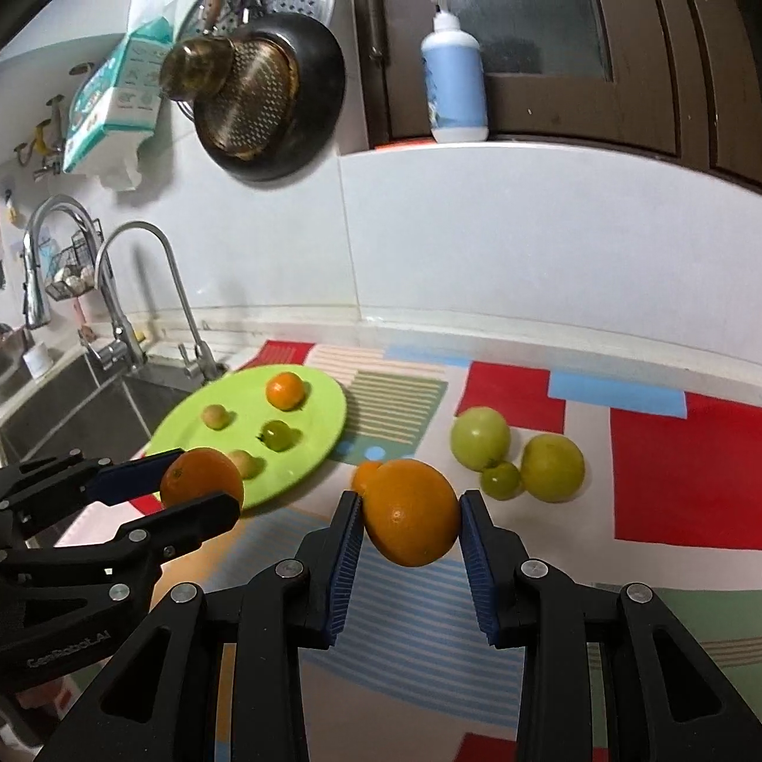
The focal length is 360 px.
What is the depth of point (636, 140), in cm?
25.1
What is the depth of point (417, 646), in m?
0.175
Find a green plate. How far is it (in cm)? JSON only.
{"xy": [318, 419], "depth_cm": 33.4}
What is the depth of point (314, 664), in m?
0.166
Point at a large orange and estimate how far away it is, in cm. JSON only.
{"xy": [410, 503], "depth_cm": 10.6}
